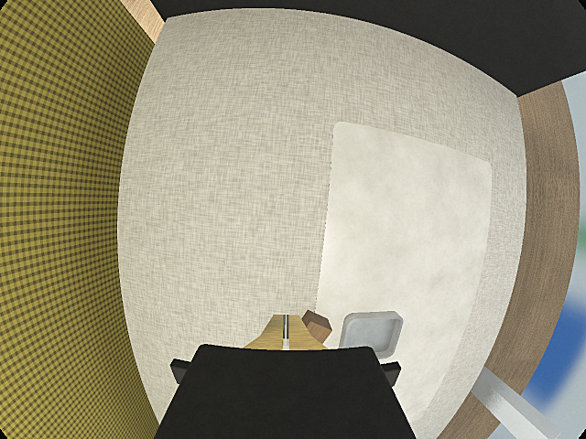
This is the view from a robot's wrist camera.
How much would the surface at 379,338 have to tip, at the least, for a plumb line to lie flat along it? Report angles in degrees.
90°

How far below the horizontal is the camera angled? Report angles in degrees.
85°

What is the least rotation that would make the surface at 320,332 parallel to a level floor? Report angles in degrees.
1°

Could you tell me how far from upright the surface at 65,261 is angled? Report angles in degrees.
0°

